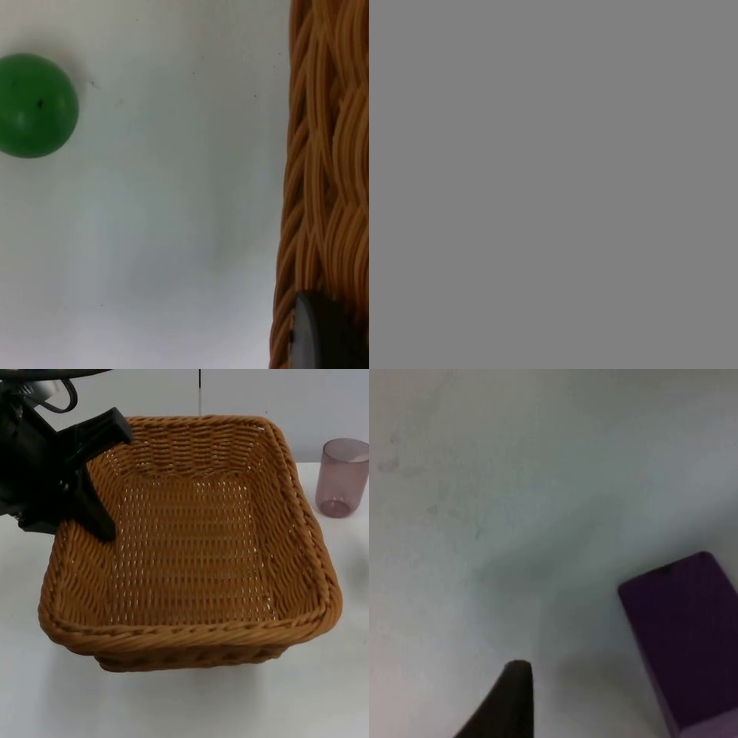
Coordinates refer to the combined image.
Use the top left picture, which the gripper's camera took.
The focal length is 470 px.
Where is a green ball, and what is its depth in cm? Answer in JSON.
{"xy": [25, 106], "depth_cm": 19.1}
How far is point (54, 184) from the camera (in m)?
0.239
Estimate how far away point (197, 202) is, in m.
0.286
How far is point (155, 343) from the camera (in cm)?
28.7
